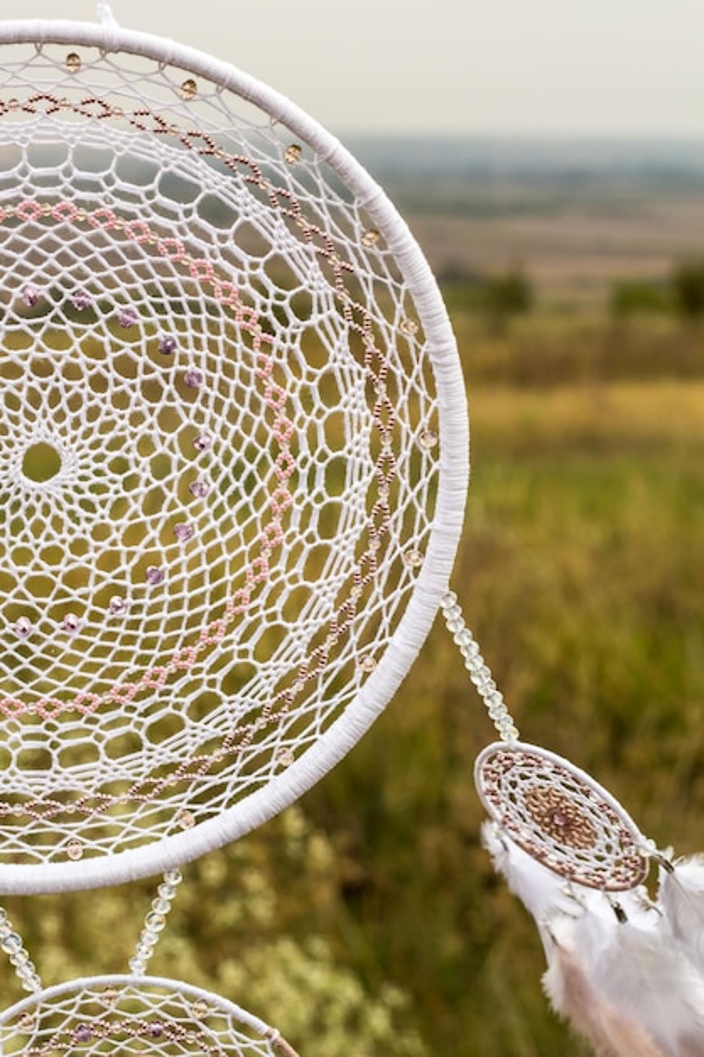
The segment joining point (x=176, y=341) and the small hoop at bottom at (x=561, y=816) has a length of 23 cm.
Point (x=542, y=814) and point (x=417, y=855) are 37 cm apart.
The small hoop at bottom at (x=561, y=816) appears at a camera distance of 74 cm.
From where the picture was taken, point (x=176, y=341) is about 72 cm away.
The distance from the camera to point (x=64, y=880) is 69 cm.
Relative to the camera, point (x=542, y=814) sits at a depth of 74 cm.
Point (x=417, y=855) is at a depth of 110 cm.
